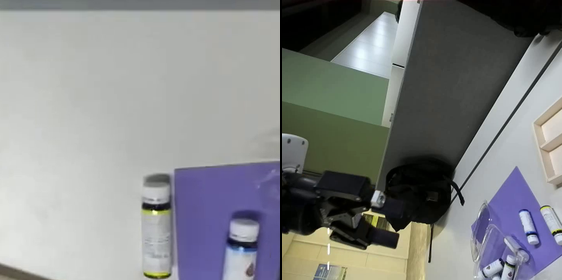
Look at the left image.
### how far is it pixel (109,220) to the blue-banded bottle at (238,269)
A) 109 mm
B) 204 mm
A

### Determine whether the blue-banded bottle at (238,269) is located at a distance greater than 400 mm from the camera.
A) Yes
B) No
A

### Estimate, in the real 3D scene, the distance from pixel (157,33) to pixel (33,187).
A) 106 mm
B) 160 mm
B

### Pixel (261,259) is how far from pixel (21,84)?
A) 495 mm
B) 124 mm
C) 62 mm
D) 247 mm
D

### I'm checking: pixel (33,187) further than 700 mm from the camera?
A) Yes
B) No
B

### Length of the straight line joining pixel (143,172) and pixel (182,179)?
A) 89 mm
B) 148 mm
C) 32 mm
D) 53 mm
C

